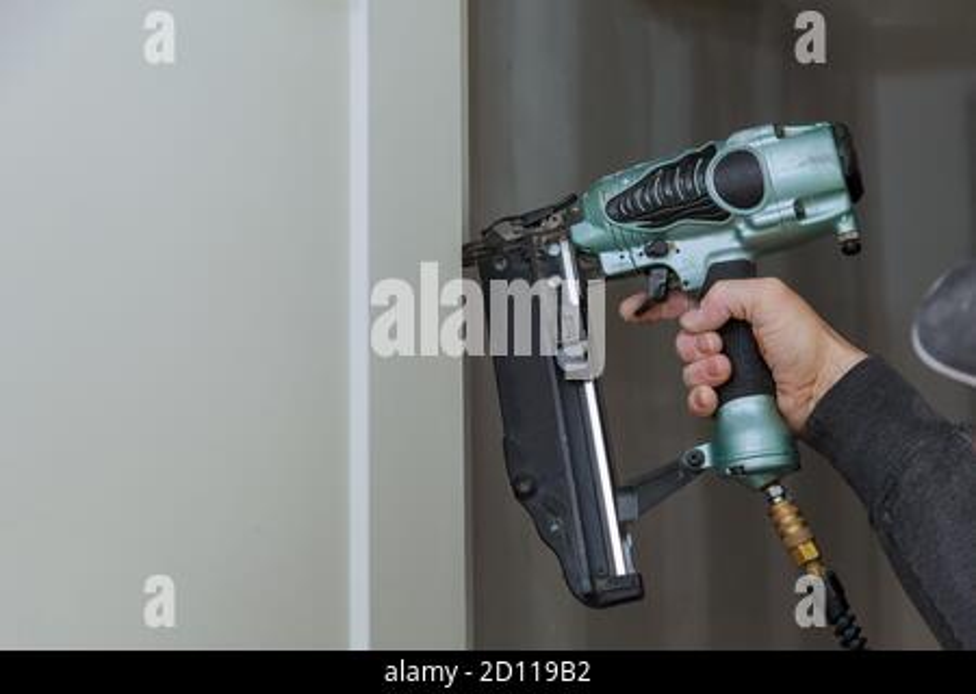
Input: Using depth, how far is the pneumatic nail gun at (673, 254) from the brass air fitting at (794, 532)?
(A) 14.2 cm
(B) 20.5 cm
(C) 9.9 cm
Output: (B)
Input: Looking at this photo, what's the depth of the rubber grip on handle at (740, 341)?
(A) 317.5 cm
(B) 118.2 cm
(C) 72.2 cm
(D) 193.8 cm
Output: (B)
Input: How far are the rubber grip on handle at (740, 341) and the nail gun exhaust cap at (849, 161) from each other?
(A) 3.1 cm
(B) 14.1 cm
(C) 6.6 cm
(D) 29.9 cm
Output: (B)
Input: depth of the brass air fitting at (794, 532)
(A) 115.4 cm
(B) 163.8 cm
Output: (A)
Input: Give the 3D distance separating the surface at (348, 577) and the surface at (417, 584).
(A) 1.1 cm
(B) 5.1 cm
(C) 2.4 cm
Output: (B)
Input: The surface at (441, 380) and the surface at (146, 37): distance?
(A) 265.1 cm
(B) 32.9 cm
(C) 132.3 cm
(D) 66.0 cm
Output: (B)
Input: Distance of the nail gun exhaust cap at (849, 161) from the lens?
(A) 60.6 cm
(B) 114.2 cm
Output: (B)
